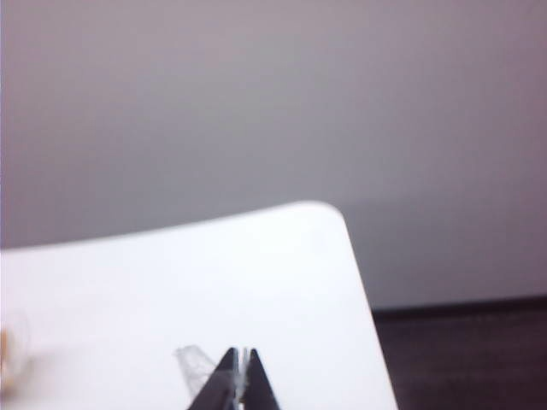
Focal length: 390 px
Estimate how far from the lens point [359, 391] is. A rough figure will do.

Around 12 in.

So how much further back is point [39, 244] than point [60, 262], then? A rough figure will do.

Around 19 in.

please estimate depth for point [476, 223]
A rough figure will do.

Around 37 in.

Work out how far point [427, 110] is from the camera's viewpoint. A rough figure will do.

Around 30 in.

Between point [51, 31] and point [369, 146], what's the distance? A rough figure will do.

Around 24 in.

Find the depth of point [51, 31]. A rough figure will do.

Around 26 in.

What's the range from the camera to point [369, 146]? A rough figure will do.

Around 32 in.

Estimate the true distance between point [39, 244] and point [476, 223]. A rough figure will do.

Around 42 in.

